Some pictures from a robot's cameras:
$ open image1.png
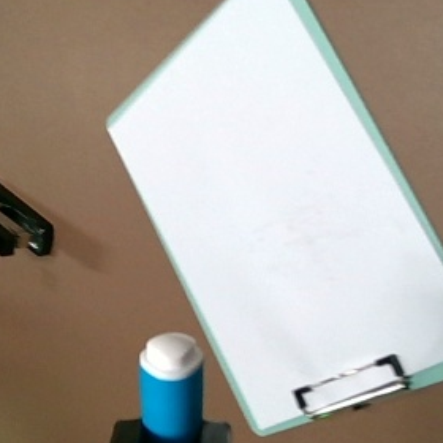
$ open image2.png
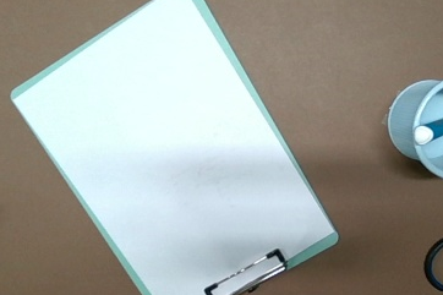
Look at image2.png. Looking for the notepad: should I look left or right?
left
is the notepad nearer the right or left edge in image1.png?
right
